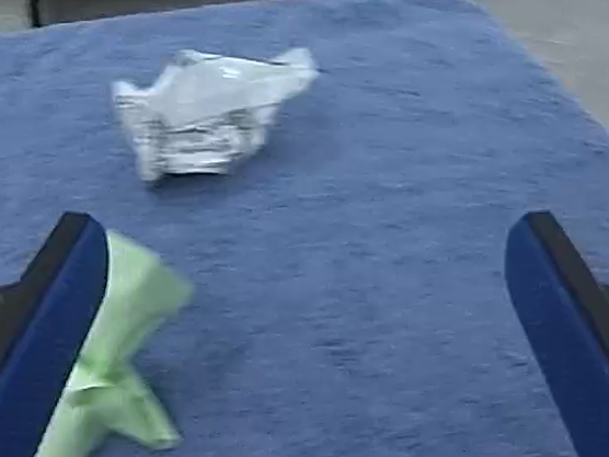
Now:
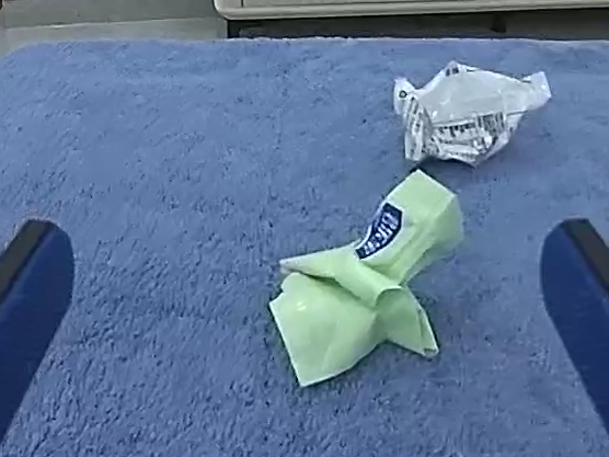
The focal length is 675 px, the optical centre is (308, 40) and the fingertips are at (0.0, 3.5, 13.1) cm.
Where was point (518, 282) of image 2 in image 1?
[277, 332]
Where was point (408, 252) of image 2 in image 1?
[108, 337]
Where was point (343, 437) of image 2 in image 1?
out of view
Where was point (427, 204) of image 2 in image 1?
[123, 273]
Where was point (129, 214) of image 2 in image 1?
out of view
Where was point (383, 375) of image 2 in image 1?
out of view
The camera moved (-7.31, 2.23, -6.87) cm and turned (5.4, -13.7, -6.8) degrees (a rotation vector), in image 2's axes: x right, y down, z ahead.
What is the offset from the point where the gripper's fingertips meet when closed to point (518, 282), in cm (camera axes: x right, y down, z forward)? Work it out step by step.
In image 1: (277, 332)
Lens distortion: large, but it has little effect on this depth
Corrected for the turn = (277, 332) rotated by (-5.4, 13.7, 6.8) degrees = (401, 419)
Shift in y = 419 - 282 = 137 px
Pixels from centre = 419 - 40 = 379 px
Depth = (focal length × move down - pixels from centre × move ahead) / shift = (675 × 2.23 - 379 × (-6.87)) / 137 = (1505.25 - (-2603.73)) / 137 = 4108.98 / 137 = 30.0 cm
Right of the camera ≈ 10.1 cm
Down from the camera ≈ 11.7 cm
From the fingertips = (right, down, depth) - fingertips = (10.1, 11.7, 30.0) - (0.0, 3.5, 13.1) = (10.1, 8.2, 16.9) cm
Between the fingers? no
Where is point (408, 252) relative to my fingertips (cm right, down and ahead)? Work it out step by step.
In image 1: (108, 337)
Lens distortion: too large to triangulate
Depth by eye ≈ 27.3 cm
Right of the camera ≈ 4.2 cm
Down from the camera ≈ 9.0 cm
From the fingertips = (right, down, depth) - fingertips = (4.2, 9.0, 27.3) - (0.0, 3.5, 13.1) = (4.2, 5.5, 14.2) cm
Between the fingers? no
